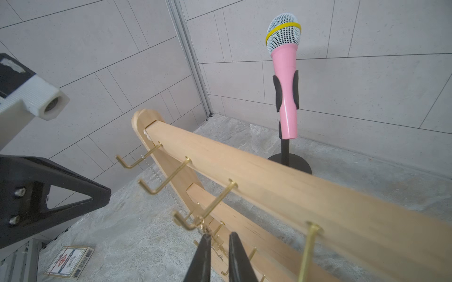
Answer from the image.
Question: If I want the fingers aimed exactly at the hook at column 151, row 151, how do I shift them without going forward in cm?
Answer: 6.0 cm to the left and 2.4 cm up

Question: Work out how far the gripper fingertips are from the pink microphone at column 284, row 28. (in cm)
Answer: 27.0 cm

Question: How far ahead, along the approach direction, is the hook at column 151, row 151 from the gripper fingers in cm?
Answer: 6.1 cm

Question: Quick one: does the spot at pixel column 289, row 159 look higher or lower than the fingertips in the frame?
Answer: higher

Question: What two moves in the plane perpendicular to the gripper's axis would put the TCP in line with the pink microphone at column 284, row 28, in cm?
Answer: 9.3 cm to the right and 13.2 cm up

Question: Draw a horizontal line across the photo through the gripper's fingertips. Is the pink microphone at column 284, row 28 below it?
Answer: no

